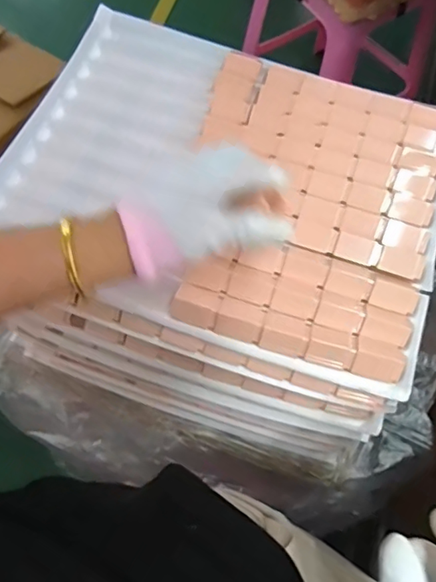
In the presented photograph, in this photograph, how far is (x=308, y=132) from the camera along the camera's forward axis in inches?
19.67

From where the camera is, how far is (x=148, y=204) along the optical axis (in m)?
0.357

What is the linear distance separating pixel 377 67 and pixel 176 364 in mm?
1081

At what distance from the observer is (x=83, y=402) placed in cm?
66.1

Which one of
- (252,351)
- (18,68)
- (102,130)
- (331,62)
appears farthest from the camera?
(18,68)

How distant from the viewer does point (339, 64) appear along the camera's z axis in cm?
101.3

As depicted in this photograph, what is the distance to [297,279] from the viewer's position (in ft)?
1.441

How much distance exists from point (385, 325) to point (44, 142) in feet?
1.152

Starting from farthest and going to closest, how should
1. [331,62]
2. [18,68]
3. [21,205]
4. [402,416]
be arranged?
1. [18,68]
2. [331,62]
3. [402,416]
4. [21,205]

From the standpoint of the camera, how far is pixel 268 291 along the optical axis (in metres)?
0.438

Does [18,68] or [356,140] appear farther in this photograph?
[18,68]

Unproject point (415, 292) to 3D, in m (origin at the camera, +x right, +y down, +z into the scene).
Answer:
(0.160, 0.001, 0.436)

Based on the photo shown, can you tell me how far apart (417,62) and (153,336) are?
109.5 cm

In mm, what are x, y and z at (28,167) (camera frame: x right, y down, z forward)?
(-176, -115, 495)

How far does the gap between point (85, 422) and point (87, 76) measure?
398mm

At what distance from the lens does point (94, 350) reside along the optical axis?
21.37 inches

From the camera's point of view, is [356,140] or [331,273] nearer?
[331,273]

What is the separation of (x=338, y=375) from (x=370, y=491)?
35.4 cm

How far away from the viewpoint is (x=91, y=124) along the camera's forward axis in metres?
0.526

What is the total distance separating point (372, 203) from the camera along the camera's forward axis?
47.3 centimetres

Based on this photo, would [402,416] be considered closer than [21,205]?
No

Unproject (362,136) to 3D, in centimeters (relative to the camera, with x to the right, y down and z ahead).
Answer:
(13.7, -14.7, 50.3)

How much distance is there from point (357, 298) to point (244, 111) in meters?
0.214
